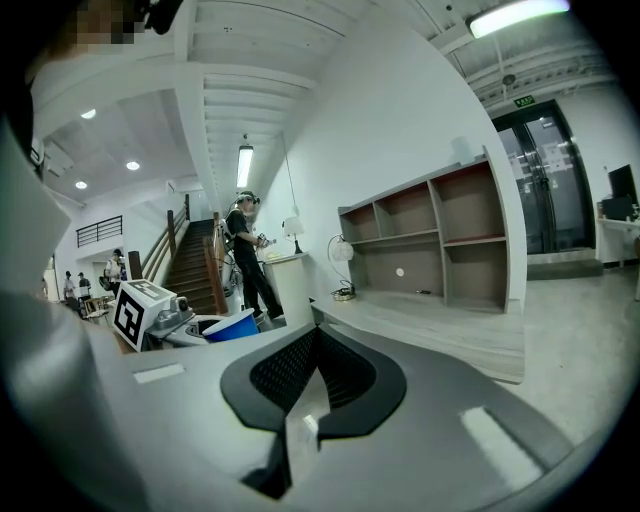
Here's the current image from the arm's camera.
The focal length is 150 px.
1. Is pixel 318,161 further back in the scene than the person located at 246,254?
No
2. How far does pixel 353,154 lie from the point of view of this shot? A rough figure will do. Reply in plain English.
The distance between the camera and pixel 353,154 comes out to 1.0m.
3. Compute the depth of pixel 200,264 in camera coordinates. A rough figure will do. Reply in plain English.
In camera coordinates, pixel 200,264 has a depth of 3.1m.
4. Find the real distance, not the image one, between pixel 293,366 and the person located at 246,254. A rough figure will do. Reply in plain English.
Measured point to point, pixel 293,366 and the person located at 246,254 are 1.7m apart.
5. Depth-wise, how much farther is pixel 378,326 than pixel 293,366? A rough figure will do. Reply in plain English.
The range offset of pixel 378,326 beyond pixel 293,366 is 0.5m.
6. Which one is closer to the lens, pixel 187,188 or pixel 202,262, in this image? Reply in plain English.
Depth-wise, of pixel 187,188 and pixel 202,262, the nearer is pixel 202,262.
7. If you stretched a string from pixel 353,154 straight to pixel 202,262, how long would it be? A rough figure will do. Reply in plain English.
Straight-line distance, pixel 353,154 to pixel 202,262: 4.0m.
